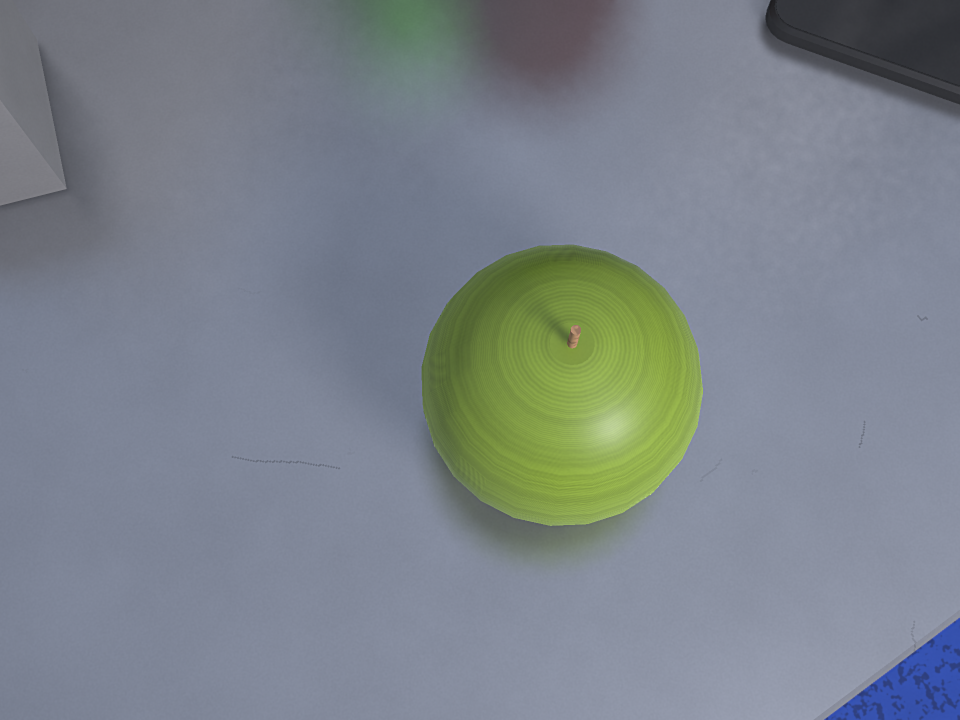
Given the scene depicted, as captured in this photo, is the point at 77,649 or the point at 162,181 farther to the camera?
the point at 162,181

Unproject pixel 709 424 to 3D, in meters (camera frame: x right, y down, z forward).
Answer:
(0.071, 0.020, 0.345)

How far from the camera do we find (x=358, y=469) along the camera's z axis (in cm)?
34.0

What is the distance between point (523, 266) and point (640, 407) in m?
0.048

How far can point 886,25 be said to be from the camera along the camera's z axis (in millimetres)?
380

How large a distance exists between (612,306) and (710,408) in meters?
0.080

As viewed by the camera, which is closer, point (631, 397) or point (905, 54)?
point (631, 397)

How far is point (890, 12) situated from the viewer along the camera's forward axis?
38.2 cm

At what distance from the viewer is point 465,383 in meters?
0.284

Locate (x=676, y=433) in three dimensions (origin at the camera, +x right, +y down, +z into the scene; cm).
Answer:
(5.0, 1.9, 28.8)

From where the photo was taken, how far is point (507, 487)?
288 millimetres

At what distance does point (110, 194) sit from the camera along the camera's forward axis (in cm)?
36.7

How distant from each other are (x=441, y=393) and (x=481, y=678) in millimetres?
88

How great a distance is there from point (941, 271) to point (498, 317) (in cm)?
16.5

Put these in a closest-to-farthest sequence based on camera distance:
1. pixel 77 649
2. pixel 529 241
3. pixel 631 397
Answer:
pixel 631 397 → pixel 77 649 → pixel 529 241

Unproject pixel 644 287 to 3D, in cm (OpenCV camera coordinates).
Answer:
(4.3, -1.9, 29.3)

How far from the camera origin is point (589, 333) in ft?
0.914

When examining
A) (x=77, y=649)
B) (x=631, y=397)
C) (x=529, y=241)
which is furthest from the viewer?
(x=529, y=241)

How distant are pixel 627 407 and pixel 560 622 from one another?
0.082 m

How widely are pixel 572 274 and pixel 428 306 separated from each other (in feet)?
0.260

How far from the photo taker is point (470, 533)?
1.097 feet

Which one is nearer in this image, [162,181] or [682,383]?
[682,383]

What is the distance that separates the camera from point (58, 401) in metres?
0.345
